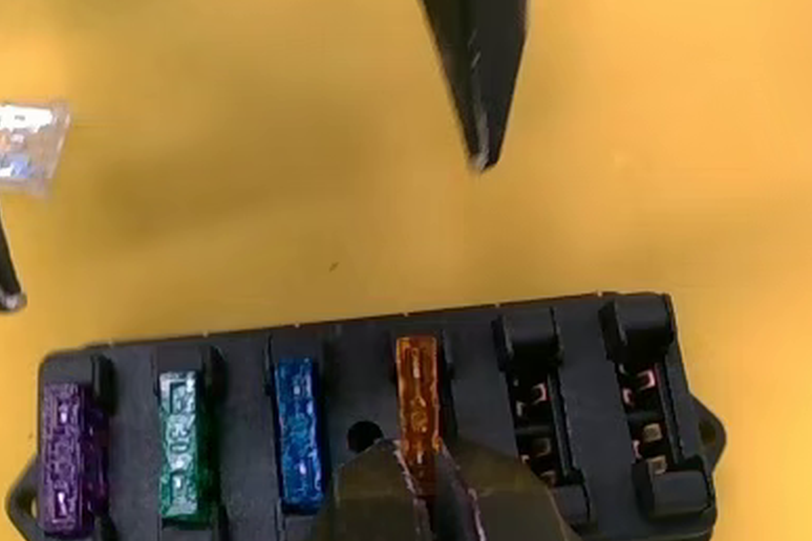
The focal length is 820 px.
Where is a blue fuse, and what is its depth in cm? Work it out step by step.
Location: (294, 433)
Opposite edges: (294, 356), (303, 513)
Apparent size = √((303 - 294)² + (513 - 356)²) = 157 px
Actual size ≈ 2.3 cm
Depth = focal length · actual size / apparent size = 820 · 2.3 / 157 = 12.0 cm
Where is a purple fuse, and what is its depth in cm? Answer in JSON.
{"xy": [66, 458], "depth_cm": 11.5}
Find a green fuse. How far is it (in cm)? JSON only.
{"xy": [181, 449], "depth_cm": 11.5}
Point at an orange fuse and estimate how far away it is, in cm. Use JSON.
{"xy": [418, 384], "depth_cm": 11.1}
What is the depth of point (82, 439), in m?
0.116
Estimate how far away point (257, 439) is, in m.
0.121
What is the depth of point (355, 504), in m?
0.078
